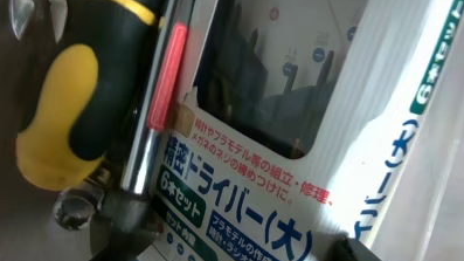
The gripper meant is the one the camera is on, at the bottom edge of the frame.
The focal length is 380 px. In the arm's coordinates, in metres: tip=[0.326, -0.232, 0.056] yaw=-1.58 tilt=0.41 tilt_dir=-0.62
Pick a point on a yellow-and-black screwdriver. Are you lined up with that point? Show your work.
Yellow-and-black screwdriver: at (63, 141)
Going straight down, the gripper lands at: (237, 253)
Gap right in the picture ≈ -0.046 m
Gap up in the picture ≈ 0.027 m
Picture right, in the arm's axes = (cos(yaw), sin(yaw)) = (cos(-1.58), sin(-1.58)) = (-0.009, -1.000)
Picture up, in the arm's axes = (-sin(yaw), cos(yaw)) = (1.000, -0.009)
Move = gap right · picture right + gap up · picture up = -0.046 · (-0.009, -1.000) + 0.027 · (1.000, -0.009) = (0.027, 0.046) m
Target = tip + move = (0.326, -0.232) + (0.027, 0.046) = (0.353, -0.186) m
Length of the move = √(0.027² + 0.046²) = 0.053 m
Lined up (within 0.02 m)? 0.053 ≥ 0.02, so no
